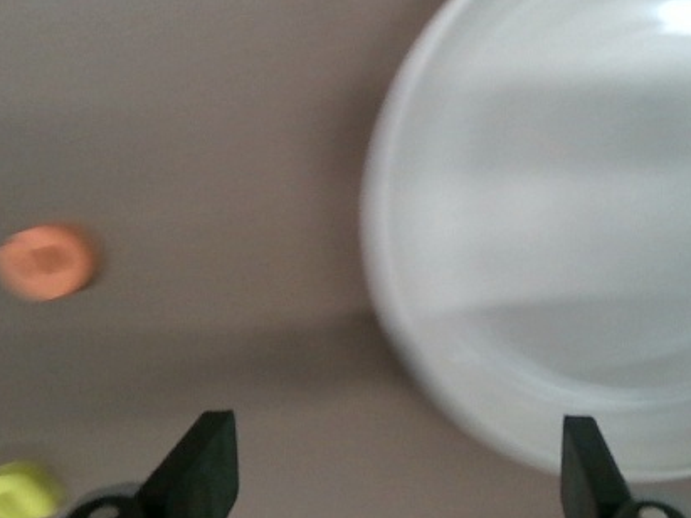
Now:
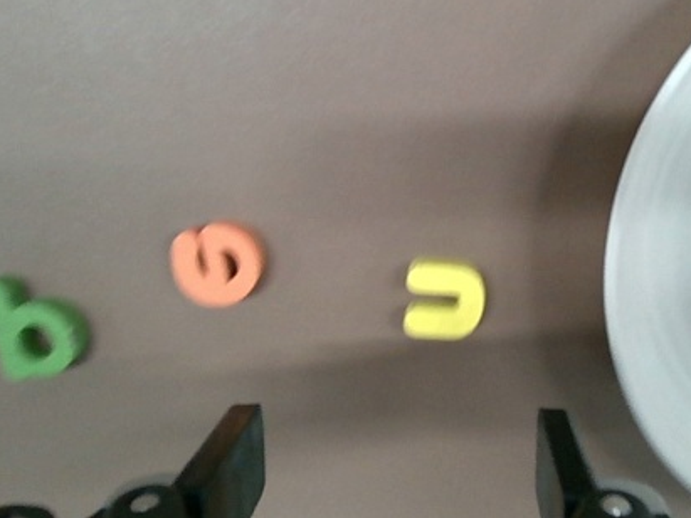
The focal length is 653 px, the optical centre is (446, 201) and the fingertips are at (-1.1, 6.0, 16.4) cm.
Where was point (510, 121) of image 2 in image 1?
[295, 101]
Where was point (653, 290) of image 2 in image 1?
[436, 264]
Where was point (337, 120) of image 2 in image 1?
[141, 105]
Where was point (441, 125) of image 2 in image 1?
[234, 106]
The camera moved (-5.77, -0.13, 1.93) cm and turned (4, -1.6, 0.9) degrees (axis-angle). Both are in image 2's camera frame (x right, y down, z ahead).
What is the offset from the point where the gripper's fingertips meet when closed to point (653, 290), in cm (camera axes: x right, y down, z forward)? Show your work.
Same point in image 1: (436, 264)
Lens distortion: small
Without the rotation = (436, 264) rotated by (-4, 1.6, -0.9) degrees = (456, 310)
Disparity in x = 456 - 653 = -197 px
Pixels from centre = 456 - 446 = 10 px
Depth = (focal length * move right - pixels from centre * move ahead) / disparity = (653 * (-5.77) - 10 * 1.93) / (-197) = (-3767.81 - 19.3) / (-197) = -3787.11 / (-197) = 19.2 cm
Right of the camera = (x - centre x) * depth / focal length = (653 - 446) * 19.2 / 653 = 6.1 cm
Down from the camera = (y - centre y) * depth / focal length = (290 - 201) * 19.2 / 653 = 2.6 cm
Offset = (right, down, depth) - fingertips = (6.1, 2.6, 19.2) - (-1.1, 6.0, 16.4) = (7.2, -3.4, 2.8) cm
Would the fingertips close on that exact spot? no
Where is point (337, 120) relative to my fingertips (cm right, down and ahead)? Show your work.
Same point in image 1: (141, 105)
Lens distortion: small
Without the rotation = (141, 105) rotated by (-4, 1.6, -0.9) degrees = (164, 157)
Disparity in x = 164 - 337 = -173 px
Pixels from centre = 164 - 446 = -282 px
Depth = (focal length * move right - pixels from centre * move ahead) / disparity = (653 * (-5.77) - (-282) * 1.93) / (-173) = (-3767.81 - (-544.26)) / (-173) = -3223.55 / (-173) = 18.6 cm
Right of the camera = (x - centre x) * depth / focal length = (337 - 446) * 18.6 / 653 = -3.1 cm
Down from the camera = (y - centre y) * depth / focal length = (120 - 201) * 18.6 / 653 = -2.3 cm
Offset = (right, down, depth) - fingertips = (-3.1, -2.3, 18.6) - (-1.1, 6.0, 16.4) = (-2.0, -8.3, 2.2) cm
Would the fingertips close on that exact spot? no
